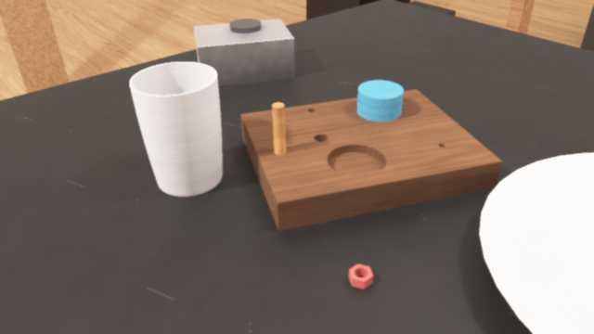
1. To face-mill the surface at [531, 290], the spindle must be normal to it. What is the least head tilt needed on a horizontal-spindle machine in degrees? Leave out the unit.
70
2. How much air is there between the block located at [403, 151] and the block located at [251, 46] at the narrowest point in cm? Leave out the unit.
12.0
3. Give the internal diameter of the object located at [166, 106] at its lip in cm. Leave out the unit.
6.0
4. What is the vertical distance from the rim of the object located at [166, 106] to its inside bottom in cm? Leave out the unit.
8.2
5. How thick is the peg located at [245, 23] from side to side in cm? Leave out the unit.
3.7
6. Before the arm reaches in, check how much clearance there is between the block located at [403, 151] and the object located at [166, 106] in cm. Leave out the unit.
2.5
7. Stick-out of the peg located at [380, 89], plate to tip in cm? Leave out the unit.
2.2
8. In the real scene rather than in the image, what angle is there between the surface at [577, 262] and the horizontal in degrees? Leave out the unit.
0
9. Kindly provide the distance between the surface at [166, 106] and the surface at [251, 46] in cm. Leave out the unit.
22.9
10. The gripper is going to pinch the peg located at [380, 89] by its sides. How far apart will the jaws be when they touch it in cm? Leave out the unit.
3.9
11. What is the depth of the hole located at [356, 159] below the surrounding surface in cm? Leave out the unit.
0.7
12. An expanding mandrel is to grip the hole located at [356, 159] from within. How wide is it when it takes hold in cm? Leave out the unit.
4.5
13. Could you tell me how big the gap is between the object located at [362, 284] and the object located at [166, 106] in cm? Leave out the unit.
13.8
